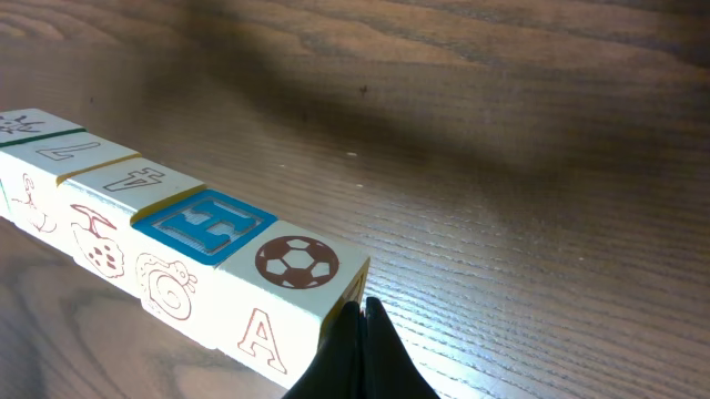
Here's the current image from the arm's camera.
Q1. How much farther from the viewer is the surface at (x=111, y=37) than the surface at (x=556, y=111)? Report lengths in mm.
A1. 124

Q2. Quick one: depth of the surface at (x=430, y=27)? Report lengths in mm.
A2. 182

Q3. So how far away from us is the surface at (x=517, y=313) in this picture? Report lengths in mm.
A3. 160

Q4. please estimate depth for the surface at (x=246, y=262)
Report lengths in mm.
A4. 99

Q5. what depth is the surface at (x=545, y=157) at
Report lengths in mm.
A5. 159

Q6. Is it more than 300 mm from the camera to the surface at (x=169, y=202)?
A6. nope

